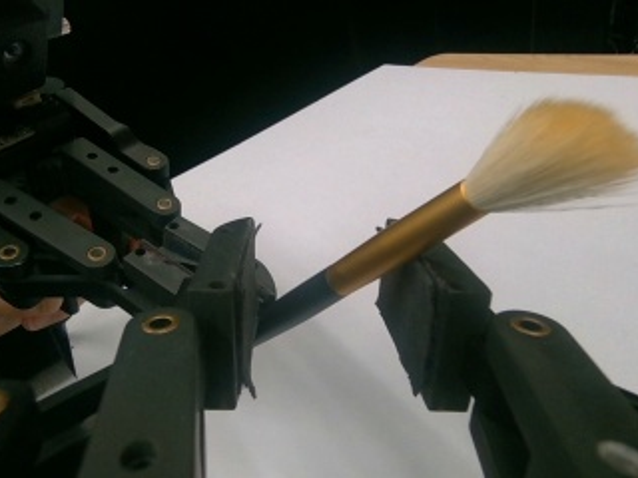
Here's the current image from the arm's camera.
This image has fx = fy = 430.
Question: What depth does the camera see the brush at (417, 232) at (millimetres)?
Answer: Approximately 78 millimetres

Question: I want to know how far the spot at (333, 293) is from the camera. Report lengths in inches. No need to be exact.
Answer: Approximately 3 inches

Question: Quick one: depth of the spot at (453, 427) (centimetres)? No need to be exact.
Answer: Approximately 19 centimetres

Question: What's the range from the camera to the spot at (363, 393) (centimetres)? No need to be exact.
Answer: Approximately 21 centimetres

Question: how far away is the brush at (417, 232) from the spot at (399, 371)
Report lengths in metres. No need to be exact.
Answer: Approximately 0.15 metres

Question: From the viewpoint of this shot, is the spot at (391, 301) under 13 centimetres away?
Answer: Yes

